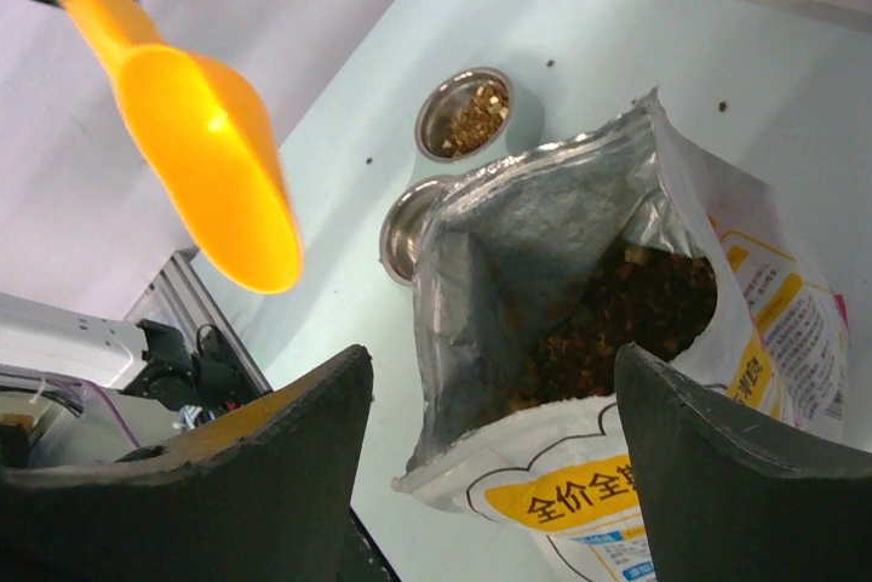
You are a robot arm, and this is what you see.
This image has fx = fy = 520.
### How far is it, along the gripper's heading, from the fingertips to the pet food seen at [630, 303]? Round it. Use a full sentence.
The gripper's remaining advance to be level with the pet food seen at [630, 303] is 14 cm.

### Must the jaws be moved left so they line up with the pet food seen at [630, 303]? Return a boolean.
false

